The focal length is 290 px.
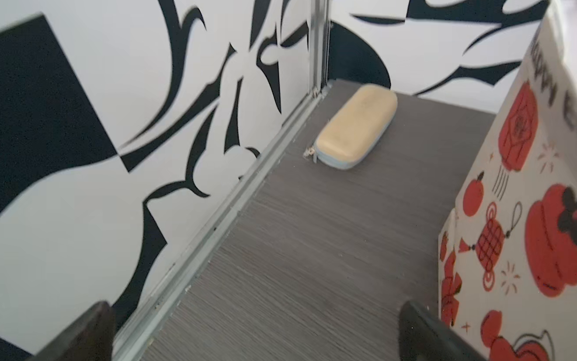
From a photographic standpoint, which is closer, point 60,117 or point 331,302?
point 60,117

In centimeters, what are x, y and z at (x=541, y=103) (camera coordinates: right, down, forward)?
(15.8, -4.6, 20.2)

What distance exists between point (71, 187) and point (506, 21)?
0.636m

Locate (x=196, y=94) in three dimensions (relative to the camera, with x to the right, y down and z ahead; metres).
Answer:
(-0.120, -0.105, 0.362)

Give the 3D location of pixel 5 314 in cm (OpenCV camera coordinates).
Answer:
(-24.6, 10.9, 23.6)

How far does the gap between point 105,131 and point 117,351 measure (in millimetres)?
236

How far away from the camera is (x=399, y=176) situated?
461 millimetres

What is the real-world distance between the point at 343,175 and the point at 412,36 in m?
0.294

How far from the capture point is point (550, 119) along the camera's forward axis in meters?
0.191

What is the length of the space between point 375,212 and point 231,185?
0.239 meters

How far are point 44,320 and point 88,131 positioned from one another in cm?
17.9

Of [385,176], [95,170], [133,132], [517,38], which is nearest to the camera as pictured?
[95,170]

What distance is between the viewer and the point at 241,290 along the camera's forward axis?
1.173ft

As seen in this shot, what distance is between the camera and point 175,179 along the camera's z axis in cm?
38.2

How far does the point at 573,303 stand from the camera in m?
0.164

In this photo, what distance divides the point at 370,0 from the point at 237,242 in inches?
18.50

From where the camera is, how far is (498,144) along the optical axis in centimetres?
26.4

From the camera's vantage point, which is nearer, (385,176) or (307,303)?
(307,303)

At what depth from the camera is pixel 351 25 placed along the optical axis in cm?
58.4

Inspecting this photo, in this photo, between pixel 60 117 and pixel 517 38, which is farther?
pixel 517 38

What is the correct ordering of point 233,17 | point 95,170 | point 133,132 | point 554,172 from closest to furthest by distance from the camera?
point 554,172 → point 95,170 → point 133,132 → point 233,17

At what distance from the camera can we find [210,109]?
0.398 metres

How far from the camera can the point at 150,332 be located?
0.332m
